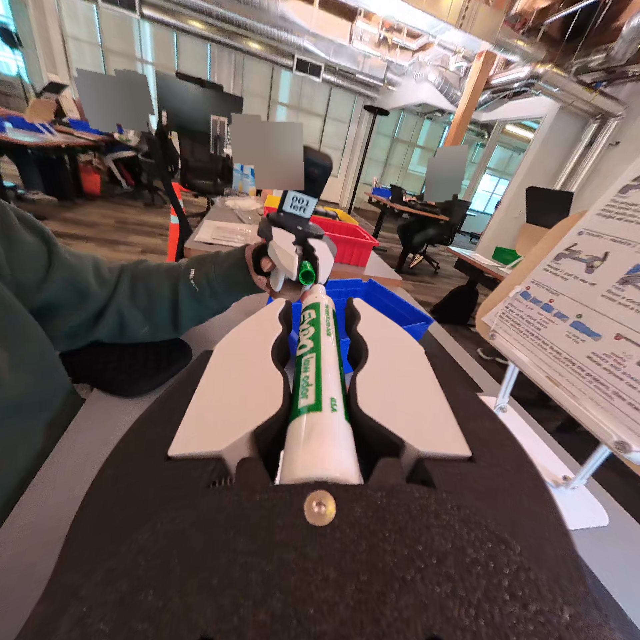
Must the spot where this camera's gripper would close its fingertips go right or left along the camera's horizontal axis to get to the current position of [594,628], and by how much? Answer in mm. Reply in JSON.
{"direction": "right", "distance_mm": 41}

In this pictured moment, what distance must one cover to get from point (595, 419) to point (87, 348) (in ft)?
2.19

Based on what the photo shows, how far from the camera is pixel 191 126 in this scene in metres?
4.68

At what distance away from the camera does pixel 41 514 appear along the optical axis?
0.25 m

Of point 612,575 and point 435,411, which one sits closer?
point 435,411

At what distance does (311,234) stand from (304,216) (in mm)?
53

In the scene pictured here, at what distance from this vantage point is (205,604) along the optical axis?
0.04 metres

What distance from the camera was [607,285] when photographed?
341mm

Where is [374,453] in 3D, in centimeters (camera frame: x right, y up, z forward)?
(1.4, -3.5, 7.1)

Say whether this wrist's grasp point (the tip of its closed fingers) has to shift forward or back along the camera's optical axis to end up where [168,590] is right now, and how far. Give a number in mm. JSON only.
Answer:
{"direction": "back", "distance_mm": 104}

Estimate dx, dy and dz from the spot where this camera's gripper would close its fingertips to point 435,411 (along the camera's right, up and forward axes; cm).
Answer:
(3.1, -3.3, -7.2)

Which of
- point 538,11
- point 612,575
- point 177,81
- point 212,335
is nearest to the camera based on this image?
point 612,575

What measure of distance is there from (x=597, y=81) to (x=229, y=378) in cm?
579.8

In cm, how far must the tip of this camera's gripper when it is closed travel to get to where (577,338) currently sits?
39.4

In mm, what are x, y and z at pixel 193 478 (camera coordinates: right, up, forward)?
(-27, -34, 58)

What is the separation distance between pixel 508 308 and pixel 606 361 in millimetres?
142

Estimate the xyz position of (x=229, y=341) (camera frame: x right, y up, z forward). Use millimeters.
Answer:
(-33, -8, 98)

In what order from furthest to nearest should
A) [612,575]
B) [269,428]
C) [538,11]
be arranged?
[538,11]
[612,575]
[269,428]

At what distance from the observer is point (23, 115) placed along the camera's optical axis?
264.2 centimetres

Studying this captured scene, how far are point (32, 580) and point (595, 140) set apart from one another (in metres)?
6.10

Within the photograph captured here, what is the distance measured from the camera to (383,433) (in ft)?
0.22

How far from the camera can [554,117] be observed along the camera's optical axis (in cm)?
383.9

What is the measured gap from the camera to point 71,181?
10.374ft

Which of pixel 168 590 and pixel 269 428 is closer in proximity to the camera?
pixel 168 590

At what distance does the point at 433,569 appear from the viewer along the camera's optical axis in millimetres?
42

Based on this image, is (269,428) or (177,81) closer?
(269,428)

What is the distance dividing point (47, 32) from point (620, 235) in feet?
25.12
